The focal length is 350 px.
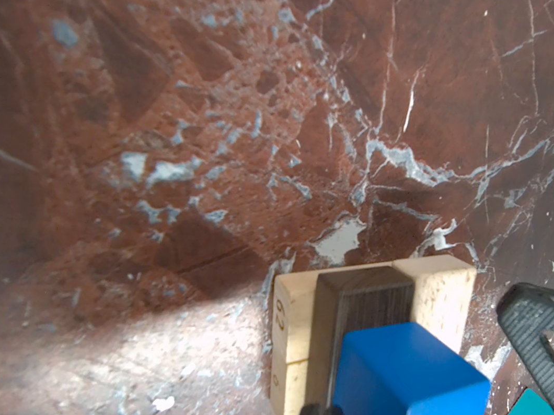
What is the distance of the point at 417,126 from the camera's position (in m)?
0.131

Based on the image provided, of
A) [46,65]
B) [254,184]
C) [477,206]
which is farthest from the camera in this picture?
[477,206]

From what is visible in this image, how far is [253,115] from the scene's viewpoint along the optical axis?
10.9 cm

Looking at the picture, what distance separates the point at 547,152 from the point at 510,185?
0.029 meters

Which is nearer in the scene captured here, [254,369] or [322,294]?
[322,294]

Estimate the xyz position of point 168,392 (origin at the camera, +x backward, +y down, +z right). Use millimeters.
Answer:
(-119, 57, -35)

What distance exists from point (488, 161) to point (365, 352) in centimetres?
10.7

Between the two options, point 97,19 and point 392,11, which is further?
point 392,11

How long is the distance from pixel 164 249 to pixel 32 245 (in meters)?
0.030

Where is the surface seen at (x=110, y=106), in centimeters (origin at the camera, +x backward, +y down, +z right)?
(-9.7, -2.3, -4.1)

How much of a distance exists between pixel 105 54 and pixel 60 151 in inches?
0.97

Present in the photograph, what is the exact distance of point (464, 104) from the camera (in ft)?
0.447

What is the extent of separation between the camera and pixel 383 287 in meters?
0.104

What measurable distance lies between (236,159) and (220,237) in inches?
0.91

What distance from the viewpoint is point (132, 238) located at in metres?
0.105

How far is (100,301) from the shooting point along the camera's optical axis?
10.6 centimetres

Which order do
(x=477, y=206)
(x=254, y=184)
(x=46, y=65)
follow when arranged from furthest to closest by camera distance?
1. (x=477, y=206)
2. (x=254, y=184)
3. (x=46, y=65)

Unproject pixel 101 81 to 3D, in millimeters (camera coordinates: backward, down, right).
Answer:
(-95, -28, -42)

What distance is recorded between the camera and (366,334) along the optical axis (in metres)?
0.100

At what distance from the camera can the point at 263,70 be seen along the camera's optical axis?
10.7 centimetres

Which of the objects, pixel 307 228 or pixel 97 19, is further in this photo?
pixel 307 228

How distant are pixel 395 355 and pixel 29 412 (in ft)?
0.336

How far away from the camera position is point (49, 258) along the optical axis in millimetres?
99
